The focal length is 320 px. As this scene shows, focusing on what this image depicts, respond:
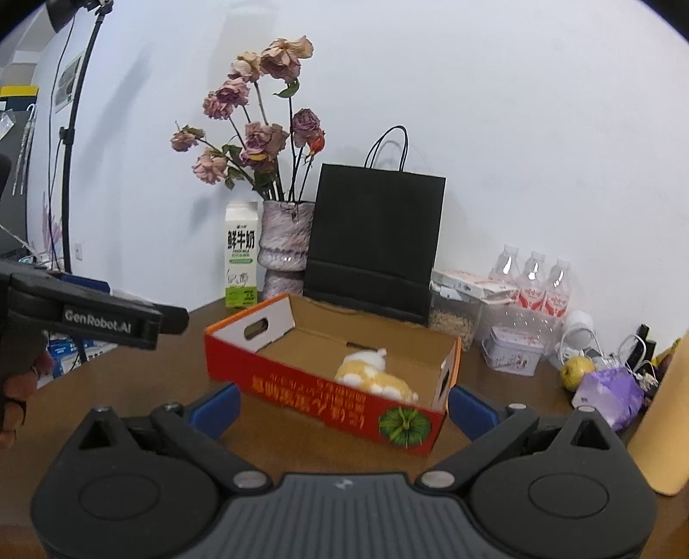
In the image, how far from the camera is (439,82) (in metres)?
0.55

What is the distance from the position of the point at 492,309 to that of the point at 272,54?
0.61 metres

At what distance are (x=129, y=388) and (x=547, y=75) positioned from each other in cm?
98.3

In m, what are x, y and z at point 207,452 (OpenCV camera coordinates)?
(-0.031, 0.033, 0.063)

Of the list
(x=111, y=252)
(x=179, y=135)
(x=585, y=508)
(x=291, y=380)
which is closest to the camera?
(x=585, y=508)

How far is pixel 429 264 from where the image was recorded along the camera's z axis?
1.856 feet

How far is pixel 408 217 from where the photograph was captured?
1.834ft

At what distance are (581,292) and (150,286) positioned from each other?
1.32 meters

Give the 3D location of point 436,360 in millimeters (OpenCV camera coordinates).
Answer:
(155, 86, 531)

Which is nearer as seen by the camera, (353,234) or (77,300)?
(77,300)

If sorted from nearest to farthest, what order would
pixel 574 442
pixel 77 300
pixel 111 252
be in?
pixel 574 442, pixel 77 300, pixel 111 252

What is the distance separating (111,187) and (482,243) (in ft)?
4.36

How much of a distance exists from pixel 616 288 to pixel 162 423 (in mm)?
818

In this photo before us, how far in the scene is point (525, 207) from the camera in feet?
1.88

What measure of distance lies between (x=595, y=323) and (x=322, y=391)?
64.6 centimetres

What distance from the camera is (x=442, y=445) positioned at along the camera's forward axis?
35.6 cm

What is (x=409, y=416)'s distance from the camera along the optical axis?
1.059ft

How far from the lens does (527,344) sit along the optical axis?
1.736 ft

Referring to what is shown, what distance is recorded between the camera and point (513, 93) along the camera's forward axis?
0.50 m

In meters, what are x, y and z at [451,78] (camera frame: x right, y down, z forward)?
(0.232, -0.508, 0.536)

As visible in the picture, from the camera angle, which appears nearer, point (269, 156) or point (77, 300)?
point (77, 300)

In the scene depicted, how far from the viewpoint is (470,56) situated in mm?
503

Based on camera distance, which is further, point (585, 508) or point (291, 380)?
point (291, 380)
